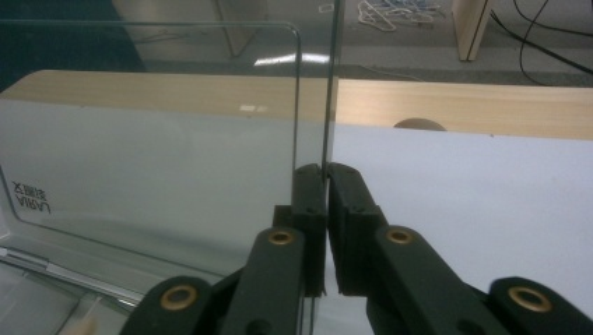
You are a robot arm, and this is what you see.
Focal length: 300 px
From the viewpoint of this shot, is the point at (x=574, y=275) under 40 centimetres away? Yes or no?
Yes.
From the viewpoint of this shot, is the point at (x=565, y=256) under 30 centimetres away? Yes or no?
Yes.
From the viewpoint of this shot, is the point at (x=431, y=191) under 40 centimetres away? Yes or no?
Yes.
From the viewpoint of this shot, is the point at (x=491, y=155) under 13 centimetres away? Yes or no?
No.
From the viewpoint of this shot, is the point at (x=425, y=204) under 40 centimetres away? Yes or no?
Yes.
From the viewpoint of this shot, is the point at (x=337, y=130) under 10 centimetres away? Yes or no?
No.
